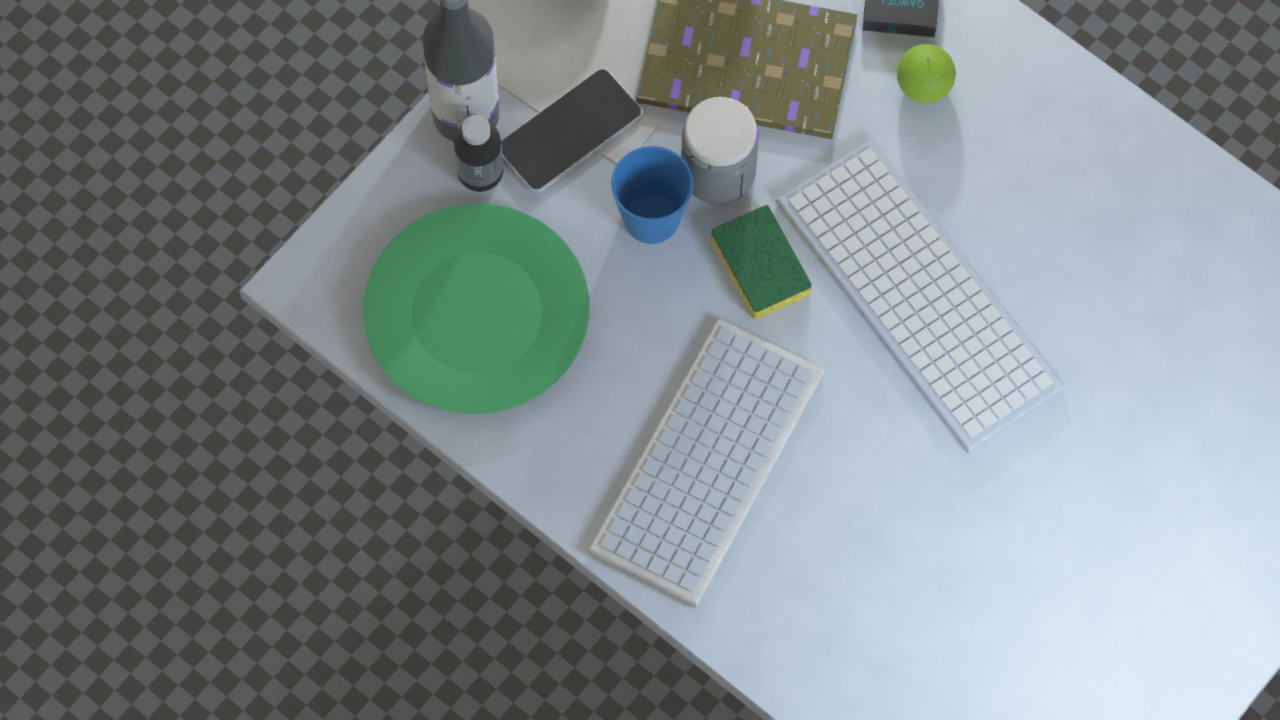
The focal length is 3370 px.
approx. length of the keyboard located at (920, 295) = 36 centimetres
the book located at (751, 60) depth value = 379 centimetres
